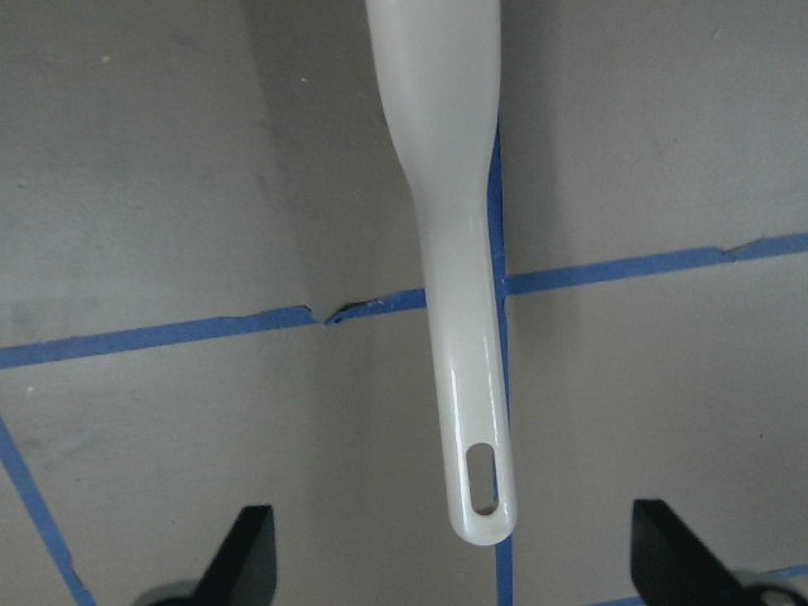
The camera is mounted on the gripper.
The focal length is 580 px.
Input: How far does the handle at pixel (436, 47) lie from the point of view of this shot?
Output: It's about 17 cm away.
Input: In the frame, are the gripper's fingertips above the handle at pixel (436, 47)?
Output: No.
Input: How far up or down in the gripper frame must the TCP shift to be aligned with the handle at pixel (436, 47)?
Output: 13 cm up in the wrist view.
